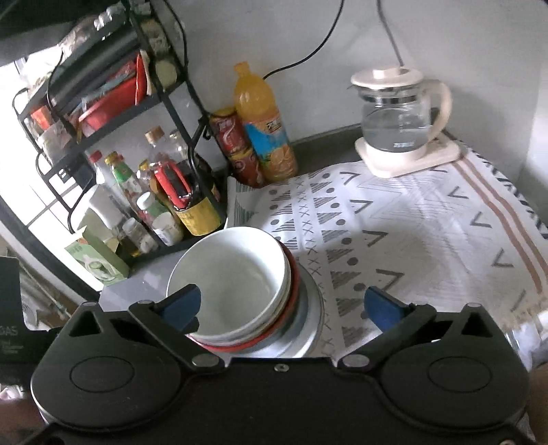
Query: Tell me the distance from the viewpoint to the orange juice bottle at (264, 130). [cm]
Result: Approx. 49.8 cm
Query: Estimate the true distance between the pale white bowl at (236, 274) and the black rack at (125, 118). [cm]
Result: Approx. 32.4 cm
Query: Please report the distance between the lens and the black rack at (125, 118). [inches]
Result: Approx. 13.7 in
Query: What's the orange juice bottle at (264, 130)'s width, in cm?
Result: Approx. 8.2 cm
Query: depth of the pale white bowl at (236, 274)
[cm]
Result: Approx. 34.5 cm
